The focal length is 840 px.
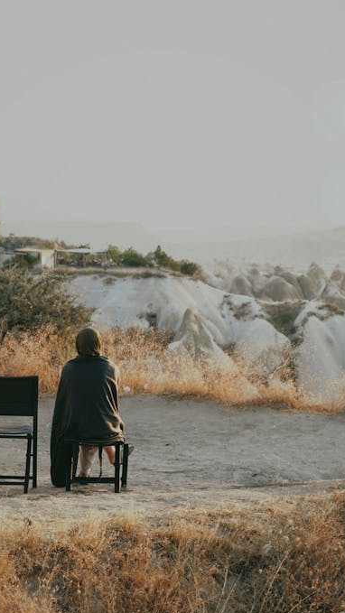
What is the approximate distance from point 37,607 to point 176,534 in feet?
3.01

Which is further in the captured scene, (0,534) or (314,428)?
(314,428)

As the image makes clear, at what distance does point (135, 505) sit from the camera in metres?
5.01

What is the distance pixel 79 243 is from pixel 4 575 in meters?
48.6

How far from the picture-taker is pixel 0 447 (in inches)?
293

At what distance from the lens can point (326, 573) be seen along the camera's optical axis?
407 cm

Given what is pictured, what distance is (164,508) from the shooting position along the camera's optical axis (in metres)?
4.89

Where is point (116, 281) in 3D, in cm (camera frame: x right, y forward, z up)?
(-289, 4341, 131)

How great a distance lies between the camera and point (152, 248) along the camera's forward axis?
53073 mm

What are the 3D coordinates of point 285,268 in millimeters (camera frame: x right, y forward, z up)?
(9386, 69331, 3143)

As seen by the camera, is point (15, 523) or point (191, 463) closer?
point (15, 523)

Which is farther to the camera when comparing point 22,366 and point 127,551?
point 22,366

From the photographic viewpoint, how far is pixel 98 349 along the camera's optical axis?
18.7 feet

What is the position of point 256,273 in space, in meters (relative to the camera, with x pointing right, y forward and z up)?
(6.60, 65.43, 2.61)

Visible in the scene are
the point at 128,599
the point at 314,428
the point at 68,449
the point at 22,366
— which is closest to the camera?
the point at 128,599

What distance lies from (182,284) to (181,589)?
42.7 meters

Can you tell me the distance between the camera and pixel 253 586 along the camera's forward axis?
4.03 meters

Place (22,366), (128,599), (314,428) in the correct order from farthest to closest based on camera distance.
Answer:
(22,366)
(314,428)
(128,599)

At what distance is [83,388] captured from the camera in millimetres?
5504

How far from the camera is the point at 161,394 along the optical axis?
940 cm

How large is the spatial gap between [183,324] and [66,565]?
2989 centimetres

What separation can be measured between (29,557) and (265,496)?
6.34ft

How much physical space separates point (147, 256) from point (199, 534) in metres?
46.6
